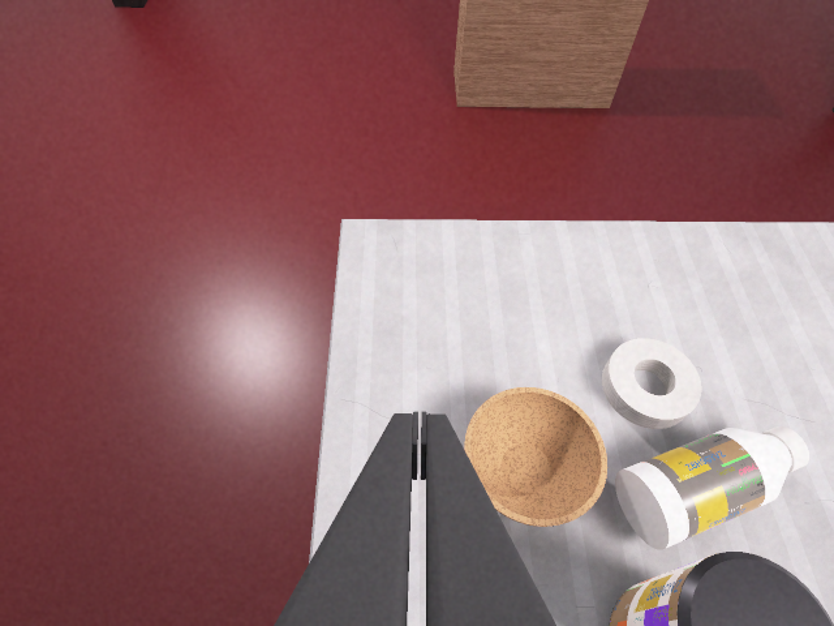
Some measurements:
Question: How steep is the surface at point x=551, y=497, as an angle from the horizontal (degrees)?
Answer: 43 degrees.

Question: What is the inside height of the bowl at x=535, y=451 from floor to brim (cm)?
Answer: 3cm.

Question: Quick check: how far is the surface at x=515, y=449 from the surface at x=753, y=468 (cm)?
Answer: 15cm.

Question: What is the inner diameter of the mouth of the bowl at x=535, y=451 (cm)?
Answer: 9cm.

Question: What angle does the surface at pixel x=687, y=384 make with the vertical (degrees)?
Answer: 90 degrees.

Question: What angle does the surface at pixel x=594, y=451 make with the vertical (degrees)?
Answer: 23 degrees.

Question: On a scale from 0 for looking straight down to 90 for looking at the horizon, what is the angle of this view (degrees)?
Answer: 34 degrees.

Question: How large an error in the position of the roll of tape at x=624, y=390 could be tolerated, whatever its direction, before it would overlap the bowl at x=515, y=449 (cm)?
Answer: 4cm.

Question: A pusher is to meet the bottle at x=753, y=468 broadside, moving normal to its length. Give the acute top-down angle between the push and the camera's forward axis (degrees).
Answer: 20 degrees.

